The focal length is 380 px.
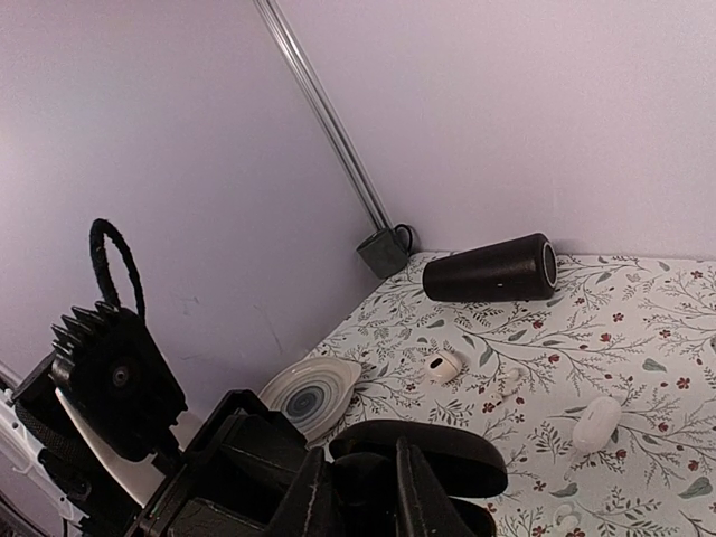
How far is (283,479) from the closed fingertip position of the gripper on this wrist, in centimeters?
4.9

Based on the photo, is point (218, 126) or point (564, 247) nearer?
point (564, 247)

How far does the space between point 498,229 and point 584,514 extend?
20.48 inches

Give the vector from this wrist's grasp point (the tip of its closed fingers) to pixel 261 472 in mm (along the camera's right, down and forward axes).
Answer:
(-39, 27, 35)

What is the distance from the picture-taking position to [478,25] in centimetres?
46.1

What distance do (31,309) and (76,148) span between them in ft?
0.93

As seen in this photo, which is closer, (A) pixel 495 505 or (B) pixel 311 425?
(A) pixel 495 505

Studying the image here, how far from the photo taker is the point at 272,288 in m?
0.75

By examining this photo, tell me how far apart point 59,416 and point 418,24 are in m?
0.65

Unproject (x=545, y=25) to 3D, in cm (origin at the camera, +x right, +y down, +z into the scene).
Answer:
(24.7, -32.0, 39.5)

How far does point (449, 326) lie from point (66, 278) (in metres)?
0.65

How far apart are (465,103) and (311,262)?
445 millimetres

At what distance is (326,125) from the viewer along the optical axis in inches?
31.49

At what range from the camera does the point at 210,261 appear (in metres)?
0.67

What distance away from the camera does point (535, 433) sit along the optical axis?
358 millimetres

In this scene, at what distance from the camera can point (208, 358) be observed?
67.6 centimetres

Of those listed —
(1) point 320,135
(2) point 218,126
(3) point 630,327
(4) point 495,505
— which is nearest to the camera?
(4) point 495,505

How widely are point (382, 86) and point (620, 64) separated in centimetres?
42.4

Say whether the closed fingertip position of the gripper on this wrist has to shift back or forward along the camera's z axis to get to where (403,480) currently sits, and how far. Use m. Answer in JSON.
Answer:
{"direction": "back", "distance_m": 0.022}

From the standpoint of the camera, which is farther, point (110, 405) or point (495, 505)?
point (495, 505)

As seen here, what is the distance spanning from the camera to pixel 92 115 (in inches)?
20.31

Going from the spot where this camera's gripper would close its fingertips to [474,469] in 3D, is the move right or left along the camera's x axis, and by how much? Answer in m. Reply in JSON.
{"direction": "right", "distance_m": 0.030}

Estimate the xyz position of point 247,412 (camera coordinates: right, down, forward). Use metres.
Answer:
(-0.054, 0.071, 0.172)

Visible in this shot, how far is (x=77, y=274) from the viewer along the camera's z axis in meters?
0.52

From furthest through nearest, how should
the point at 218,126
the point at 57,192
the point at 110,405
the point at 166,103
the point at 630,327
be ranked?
the point at 218,126 > the point at 166,103 > the point at 57,192 > the point at 630,327 > the point at 110,405

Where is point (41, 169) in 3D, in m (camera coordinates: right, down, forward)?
(-0.531, -0.162, 0.471)

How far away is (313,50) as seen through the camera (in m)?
0.71
